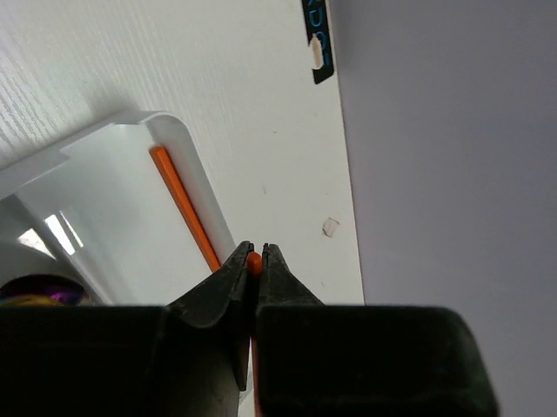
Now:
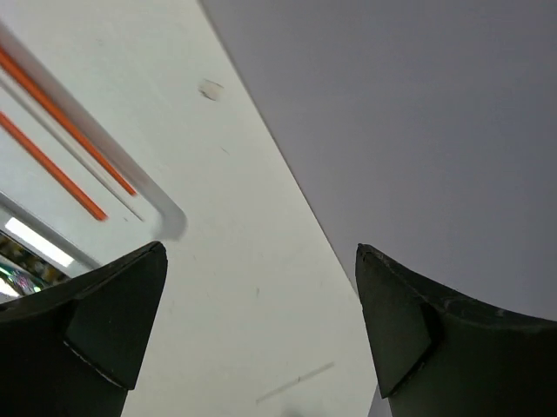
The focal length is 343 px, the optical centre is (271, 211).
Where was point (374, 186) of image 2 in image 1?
hidden
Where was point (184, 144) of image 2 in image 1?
hidden
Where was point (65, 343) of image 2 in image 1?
on the gripper
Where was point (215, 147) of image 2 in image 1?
[317, 281]
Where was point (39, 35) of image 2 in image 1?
[223, 188]
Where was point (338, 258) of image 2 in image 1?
hidden
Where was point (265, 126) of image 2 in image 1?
[359, 257]
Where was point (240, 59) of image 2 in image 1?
[364, 201]
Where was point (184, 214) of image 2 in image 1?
hidden
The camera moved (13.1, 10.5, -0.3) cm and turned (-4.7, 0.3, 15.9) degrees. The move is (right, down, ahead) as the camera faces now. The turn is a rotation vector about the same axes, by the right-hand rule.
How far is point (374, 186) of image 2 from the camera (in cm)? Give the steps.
Match in image 1: hidden, so can't triangulate
Depth by eye ≈ 46.0 cm
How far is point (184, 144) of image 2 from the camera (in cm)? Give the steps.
Match in image 1: hidden, so can't triangulate
Depth by eye ≈ 36.2 cm
